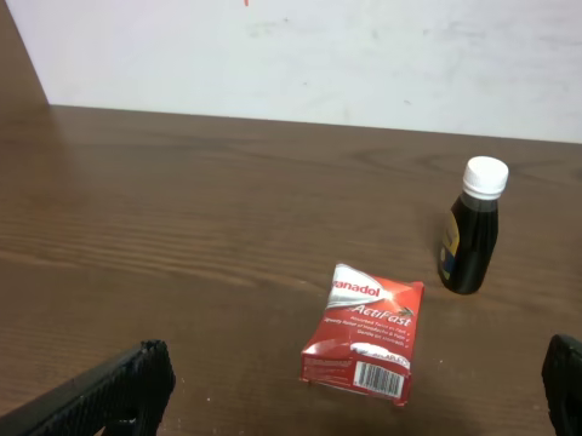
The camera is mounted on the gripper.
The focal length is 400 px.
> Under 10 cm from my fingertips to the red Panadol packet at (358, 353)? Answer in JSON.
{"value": false}
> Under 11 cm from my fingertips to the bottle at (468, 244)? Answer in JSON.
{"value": false}
